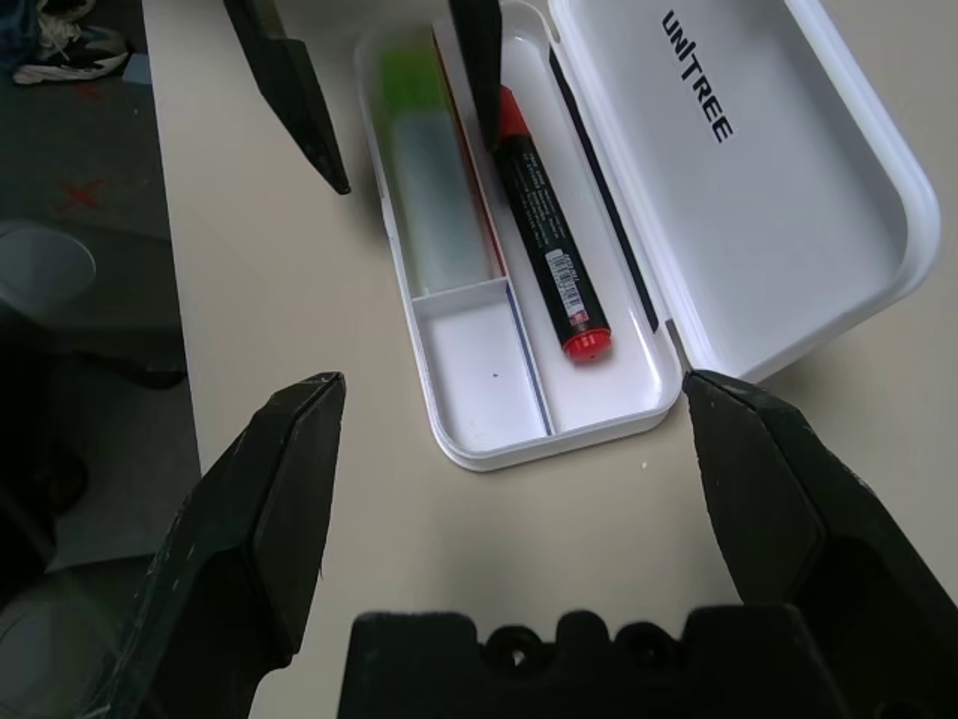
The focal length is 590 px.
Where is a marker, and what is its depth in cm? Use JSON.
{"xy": [580, 322], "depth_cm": 20.6}
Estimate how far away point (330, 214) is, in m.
0.241
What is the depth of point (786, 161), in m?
0.160
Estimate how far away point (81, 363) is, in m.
0.416
